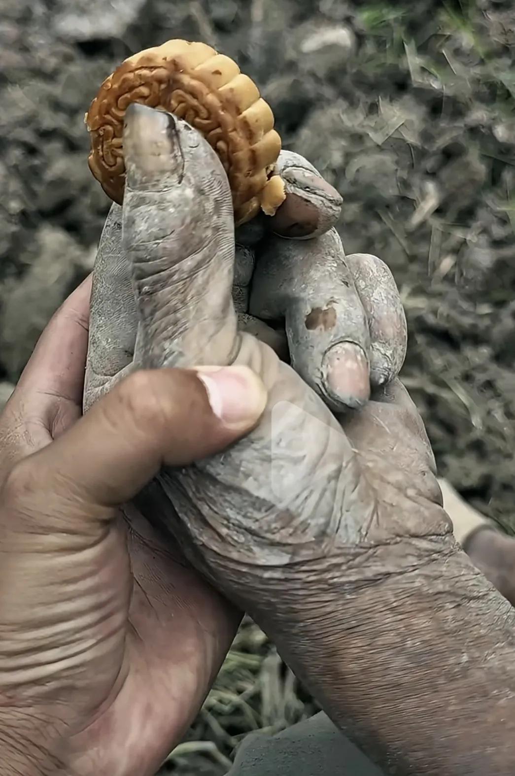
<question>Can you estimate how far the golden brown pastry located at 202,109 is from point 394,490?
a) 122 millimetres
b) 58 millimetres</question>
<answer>a) 122 millimetres</answer>
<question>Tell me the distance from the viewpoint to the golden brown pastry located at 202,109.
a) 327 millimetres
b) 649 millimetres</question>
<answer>a) 327 millimetres</answer>
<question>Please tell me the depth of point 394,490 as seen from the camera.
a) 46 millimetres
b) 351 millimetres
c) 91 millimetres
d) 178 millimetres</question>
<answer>b) 351 millimetres</answer>
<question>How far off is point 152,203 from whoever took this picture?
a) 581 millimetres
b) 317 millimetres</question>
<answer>b) 317 millimetres</answer>
